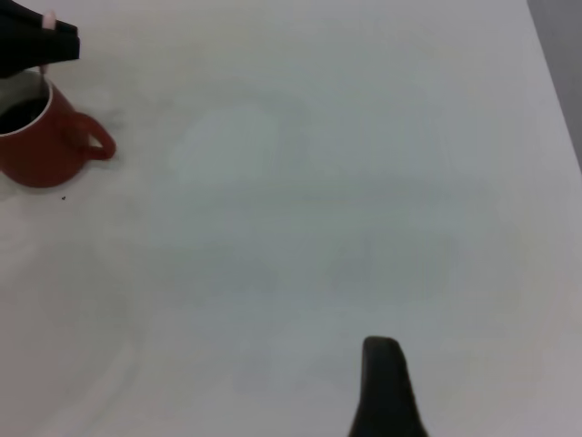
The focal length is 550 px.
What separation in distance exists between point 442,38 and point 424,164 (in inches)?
7.09

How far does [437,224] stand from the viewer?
1.750ft

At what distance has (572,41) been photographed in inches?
28.98

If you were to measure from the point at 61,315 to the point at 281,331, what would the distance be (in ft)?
0.658

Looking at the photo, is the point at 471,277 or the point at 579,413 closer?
the point at 579,413

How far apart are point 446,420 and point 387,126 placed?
11.80 inches

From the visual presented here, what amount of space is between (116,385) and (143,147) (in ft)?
0.816

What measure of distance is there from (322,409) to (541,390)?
0.589ft

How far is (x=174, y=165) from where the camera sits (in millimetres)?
580

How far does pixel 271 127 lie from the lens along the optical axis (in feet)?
1.962

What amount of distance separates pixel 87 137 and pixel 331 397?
345 mm

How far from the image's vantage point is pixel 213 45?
660 millimetres

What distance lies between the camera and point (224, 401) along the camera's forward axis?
0.462m

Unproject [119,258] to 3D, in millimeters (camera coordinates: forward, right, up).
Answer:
(530, -159, -33)

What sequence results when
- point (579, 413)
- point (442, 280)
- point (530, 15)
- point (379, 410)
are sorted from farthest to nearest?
point (530, 15) > point (442, 280) > point (579, 413) > point (379, 410)

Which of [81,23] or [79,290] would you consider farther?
[81,23]

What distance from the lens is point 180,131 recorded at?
0.600 metres

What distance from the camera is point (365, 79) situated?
0.625 m

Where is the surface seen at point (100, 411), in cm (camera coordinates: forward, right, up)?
(46.2, -15.4, -15.6)

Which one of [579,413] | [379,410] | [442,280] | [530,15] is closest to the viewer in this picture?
[379,410]

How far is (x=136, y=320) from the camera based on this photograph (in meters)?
0.499

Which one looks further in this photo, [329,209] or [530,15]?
[530,15]

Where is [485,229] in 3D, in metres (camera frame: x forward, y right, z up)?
(0.529, 0.189, -0.006)
